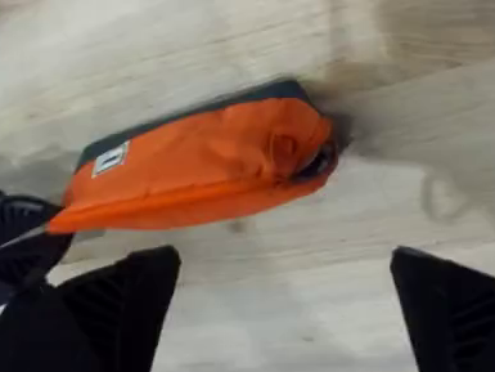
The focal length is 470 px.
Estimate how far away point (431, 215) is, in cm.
36.6
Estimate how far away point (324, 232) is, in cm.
39.7
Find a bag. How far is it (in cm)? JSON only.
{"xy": [198, 162], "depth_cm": 30.5}
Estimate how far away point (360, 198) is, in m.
0.376
